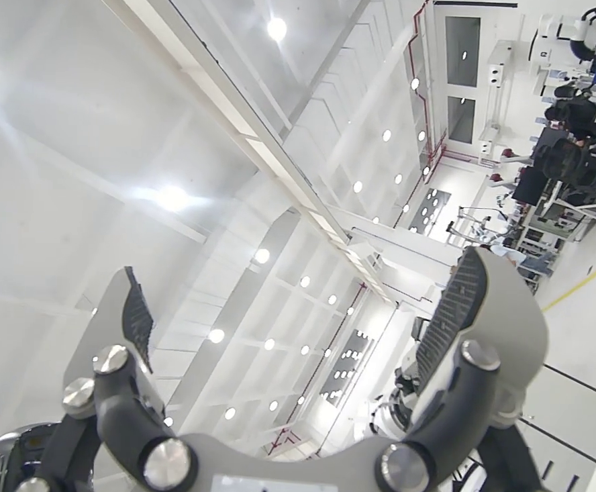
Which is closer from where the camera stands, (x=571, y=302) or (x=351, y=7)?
(x=571, y=302)

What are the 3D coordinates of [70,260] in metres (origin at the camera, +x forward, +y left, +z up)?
(4.119, 3.080, -0.187)

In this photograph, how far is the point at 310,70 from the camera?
5.785 meters

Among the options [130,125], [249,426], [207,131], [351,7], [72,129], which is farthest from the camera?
[249,426]

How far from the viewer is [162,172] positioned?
455.7 centimetres

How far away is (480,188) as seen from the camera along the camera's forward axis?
7174mm

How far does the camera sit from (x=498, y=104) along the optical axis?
297.98 inches

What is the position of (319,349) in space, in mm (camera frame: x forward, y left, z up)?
(7728, -594, -2444)

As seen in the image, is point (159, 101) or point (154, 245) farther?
point (154, 245)

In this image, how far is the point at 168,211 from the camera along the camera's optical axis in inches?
188.74

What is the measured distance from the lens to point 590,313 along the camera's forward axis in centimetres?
316.4

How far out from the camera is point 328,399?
23.705 feet

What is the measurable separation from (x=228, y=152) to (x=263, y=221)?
1.324 metres

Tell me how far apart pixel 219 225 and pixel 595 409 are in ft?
15.622

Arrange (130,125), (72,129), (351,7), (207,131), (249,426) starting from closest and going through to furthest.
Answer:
(72,129)
(130,125)
(207,131)
(351,7)
(249,426)

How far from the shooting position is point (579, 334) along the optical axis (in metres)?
3.181

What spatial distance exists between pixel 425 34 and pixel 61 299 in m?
9.004

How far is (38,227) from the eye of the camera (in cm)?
375.2

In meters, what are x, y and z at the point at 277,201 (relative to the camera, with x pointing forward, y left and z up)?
(5.725, 0.297, 0.835)

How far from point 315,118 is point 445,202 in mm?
3858

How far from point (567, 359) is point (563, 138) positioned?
7.916 feet

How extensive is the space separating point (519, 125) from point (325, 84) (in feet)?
15.755

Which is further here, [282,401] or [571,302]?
[282,401]
